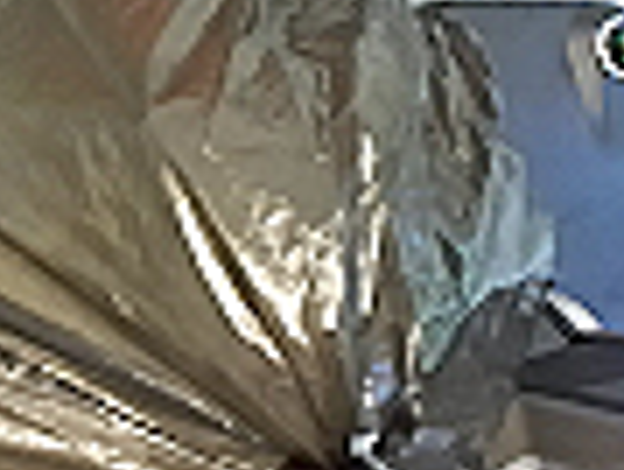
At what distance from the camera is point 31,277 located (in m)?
0.14

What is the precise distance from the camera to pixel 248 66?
149mm

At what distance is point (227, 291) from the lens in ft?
0.42

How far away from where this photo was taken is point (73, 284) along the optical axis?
0.13 m

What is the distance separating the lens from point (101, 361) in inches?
5.11

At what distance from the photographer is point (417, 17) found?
0.662ft

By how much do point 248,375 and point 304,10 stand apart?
9.6cm

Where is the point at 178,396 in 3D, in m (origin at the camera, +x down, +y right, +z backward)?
(0.033, -0.027, -0.128)

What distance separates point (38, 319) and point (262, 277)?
0.166 ft

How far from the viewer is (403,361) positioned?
0.14 meters

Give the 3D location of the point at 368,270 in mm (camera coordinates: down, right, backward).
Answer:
(7, 11, -136)

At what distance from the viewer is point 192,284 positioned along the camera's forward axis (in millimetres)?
129

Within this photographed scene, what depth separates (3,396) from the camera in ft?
0.42

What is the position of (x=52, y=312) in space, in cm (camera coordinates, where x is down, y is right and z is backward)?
(1.7, -5.6, -13.3)

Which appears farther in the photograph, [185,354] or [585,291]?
[585,291]

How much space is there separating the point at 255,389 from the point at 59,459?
4.2cm

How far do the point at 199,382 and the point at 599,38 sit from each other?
0.56 m

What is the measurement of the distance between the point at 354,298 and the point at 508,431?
23.4 centimetres

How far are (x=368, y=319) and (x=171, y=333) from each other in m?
0.04

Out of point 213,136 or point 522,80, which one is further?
point 522,80
